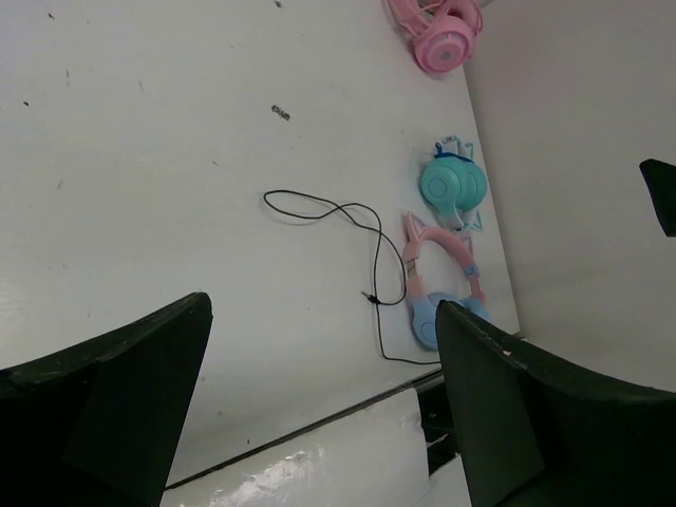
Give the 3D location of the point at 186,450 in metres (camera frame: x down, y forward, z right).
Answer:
(0.177, 0.377, -0.139)

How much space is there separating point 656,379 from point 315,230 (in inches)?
25.93

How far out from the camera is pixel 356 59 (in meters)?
0.666

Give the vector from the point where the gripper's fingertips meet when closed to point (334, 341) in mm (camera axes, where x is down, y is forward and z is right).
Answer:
(89, 372, 1)

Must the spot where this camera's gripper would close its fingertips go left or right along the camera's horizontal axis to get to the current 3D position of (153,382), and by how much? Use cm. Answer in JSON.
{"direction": "left", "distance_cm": 4.1}

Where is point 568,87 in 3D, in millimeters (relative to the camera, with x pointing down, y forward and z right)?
(-331, 800, 449)

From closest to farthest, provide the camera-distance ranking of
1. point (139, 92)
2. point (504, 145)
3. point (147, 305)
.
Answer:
point (147, 305), point (139, 92), point (504, 145)

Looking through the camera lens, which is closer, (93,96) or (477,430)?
(477,430)

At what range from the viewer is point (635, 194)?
0.727m

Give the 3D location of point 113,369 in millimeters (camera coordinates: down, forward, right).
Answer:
(24, 87, -47)

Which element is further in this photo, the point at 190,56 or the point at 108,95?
the point at 190,56

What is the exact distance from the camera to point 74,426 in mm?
74

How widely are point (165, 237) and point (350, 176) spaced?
0.948 ft

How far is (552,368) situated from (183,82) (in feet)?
1.539

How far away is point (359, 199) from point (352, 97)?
165mm

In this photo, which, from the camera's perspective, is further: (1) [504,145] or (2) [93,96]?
(1) [504,145]

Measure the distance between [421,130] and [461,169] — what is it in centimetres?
12.9

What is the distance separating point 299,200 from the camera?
52.7cm

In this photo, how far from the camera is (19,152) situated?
0.332 meters

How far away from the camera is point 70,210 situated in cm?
34.9

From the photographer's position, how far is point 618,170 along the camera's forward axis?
2.442 feet

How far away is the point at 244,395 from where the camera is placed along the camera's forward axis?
1.400ft

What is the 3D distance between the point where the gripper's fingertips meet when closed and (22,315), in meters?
0.289

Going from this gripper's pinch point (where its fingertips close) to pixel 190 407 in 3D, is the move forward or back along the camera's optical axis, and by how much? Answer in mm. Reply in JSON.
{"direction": "forward", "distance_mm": 238}

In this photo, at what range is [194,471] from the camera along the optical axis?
379mm

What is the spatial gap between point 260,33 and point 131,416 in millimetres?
552

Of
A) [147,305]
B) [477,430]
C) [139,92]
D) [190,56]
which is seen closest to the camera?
[477,430]
